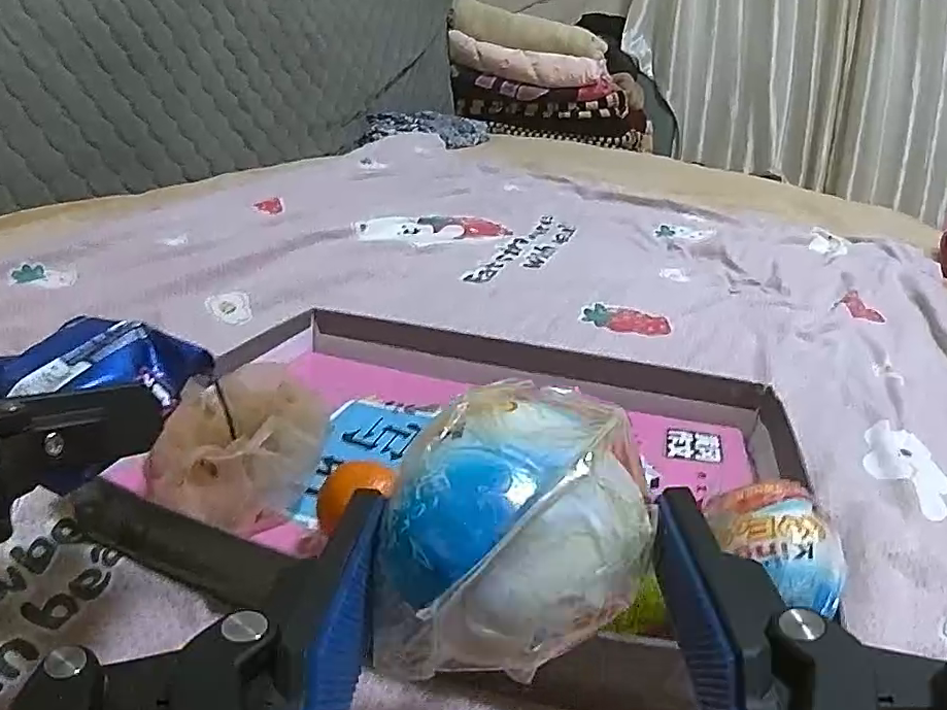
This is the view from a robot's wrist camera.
Input: The toy egg near 517,528 less wide than 8 centimetres?
A: Yes B: No
Output: A: Yes
